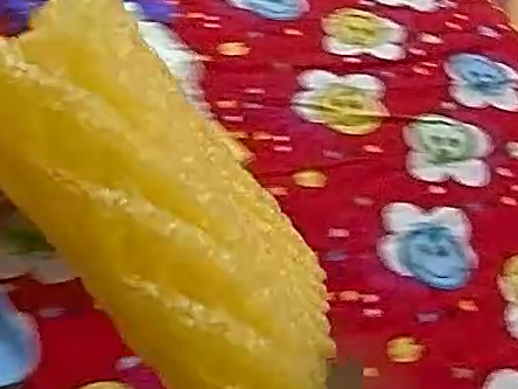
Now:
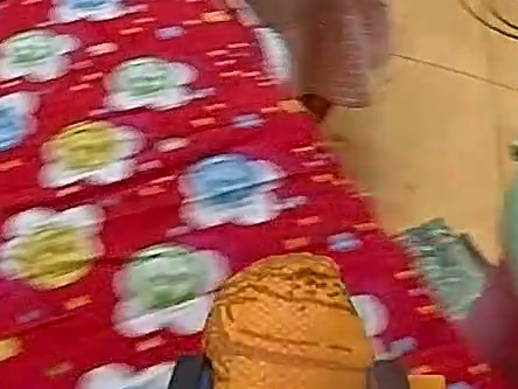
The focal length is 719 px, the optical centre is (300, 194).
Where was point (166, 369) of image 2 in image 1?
[454, 211]
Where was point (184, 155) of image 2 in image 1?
[443, 49]
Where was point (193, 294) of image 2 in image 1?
[467, 157]
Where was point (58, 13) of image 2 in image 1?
out of view
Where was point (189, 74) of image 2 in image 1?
out of view
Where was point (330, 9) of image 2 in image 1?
out of view
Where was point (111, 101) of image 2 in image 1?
out of view
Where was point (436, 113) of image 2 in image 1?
out of view
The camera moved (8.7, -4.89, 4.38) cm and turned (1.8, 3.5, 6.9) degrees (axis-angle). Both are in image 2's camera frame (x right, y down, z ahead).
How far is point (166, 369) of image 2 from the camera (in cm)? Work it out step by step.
Same point in image 1: (454, 211)
Lens distortion: too large to triangulate
Estimated depth ≈ 22.9 cm
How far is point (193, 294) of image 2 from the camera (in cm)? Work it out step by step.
Same point in image 1: (467, 157)
Lens distortion: small
Corrected for the turn = (467, 157) rotated by (-1.8, -3.5, -6.9) degrees = (417, 163)
Shift in x = 417 − 193 = 224 px
Pixels from centre = 417 − 300 = 117 px
Depth = (focal length × move right − pixels from centre × move ahead) ÷ shift = (719 × 8.7 − 117 × 4.38) ÷ 224 = (6255.3 − 512.46) ÷ 224 = 5742.84 ÷ 224 = 25.6 cm
